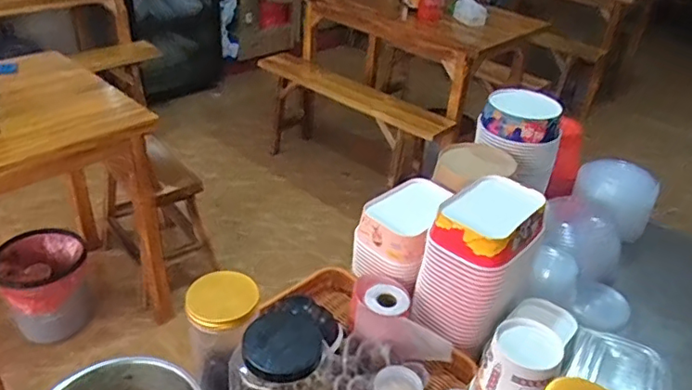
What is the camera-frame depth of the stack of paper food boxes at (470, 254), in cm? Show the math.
Edges: (505, 177), (455, 346)
Real size parallel to the image plane ~ 25.1 cm
Apparent size = sqrt((505 - 455)**2 + (346 - 177)**2) = 176 px
Focal length ~ 570 px
Depth = focal length * real size / apparent size = 570 * 25.1 / 176 = 81.3 cm
